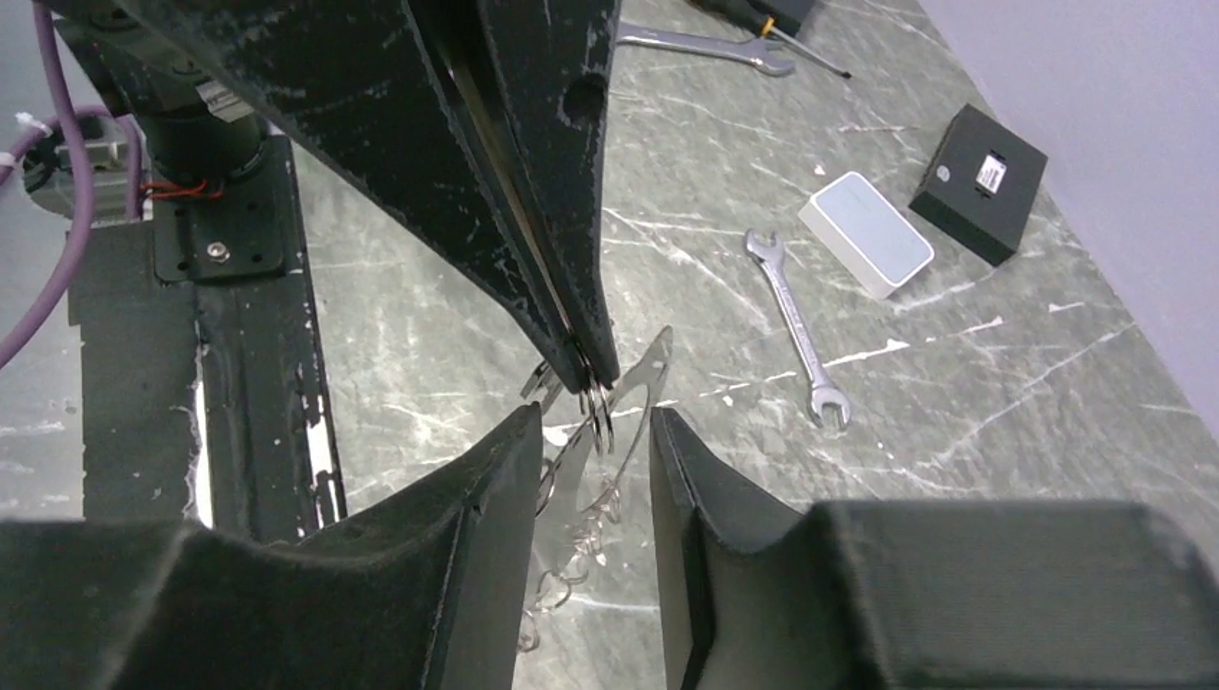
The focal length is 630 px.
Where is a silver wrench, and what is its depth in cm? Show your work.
Position in the image: (768, 255)
Edge pixels: (765, 243), (829, 407)
Size in pixels = √((829 - 765)² + (407 - 243)²) = 176 px
True size ≈ 14.2 cm
Depth = focal length × true size / size in pixels = 630 × 14.2 / 176 = 50.8 cm
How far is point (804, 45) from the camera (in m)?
0.641
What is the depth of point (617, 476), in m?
0.398
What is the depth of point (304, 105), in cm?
7.0
